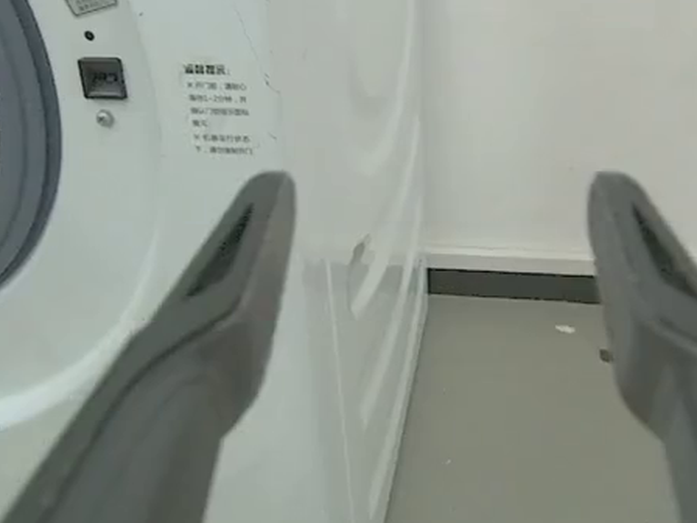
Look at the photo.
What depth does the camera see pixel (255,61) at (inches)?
13.8 in

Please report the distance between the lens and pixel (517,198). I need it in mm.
925 mm

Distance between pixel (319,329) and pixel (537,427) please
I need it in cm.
44.3 cm

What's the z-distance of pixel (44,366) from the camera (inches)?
20.3 in

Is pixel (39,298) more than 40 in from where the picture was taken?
no

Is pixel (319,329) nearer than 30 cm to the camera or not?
no

